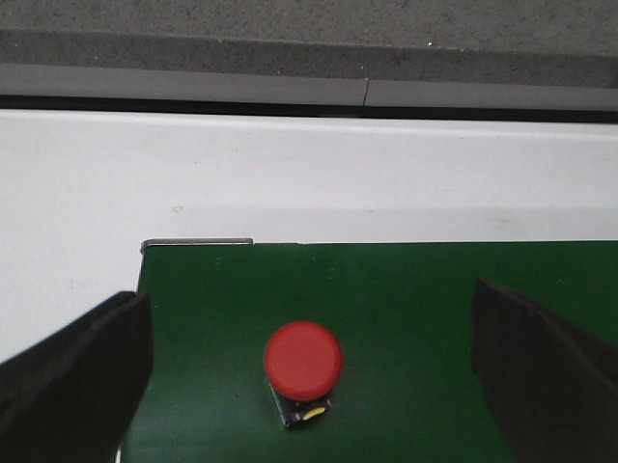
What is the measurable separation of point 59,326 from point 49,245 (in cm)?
7.5

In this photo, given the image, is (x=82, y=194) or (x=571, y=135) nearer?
(x=82, y=194)

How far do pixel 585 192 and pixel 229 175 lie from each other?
0.350 m

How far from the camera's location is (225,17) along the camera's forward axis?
432 mm

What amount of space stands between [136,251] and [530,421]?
37.7 centimetres

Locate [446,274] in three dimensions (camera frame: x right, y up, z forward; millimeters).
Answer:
(98, -46, 340)

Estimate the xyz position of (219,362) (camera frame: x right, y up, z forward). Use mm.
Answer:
(-57, -96, 300)

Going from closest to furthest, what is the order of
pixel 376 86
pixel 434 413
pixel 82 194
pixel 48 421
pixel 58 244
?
pixel 48 421, pixel 434 413, pixel 58 244, pixel 82 194, pixel 376 86

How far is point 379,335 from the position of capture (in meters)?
0.314

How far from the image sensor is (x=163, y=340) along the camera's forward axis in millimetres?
306

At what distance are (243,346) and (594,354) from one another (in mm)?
255

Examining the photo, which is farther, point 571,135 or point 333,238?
point 571,135

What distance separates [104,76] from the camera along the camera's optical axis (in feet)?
1.522

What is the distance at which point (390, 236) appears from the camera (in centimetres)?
43.2

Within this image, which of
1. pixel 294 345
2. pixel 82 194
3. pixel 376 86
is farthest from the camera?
pixel 376 86

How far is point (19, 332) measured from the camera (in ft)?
1.215

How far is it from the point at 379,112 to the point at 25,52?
0.343 meters

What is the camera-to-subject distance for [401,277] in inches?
13.25

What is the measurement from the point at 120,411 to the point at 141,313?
19 millimetres

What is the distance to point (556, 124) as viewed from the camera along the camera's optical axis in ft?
1.689

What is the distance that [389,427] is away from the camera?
11.17 inches

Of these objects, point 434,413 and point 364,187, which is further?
point 364,187

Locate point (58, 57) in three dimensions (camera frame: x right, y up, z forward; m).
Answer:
(-0.230, 0.140, 0.438)
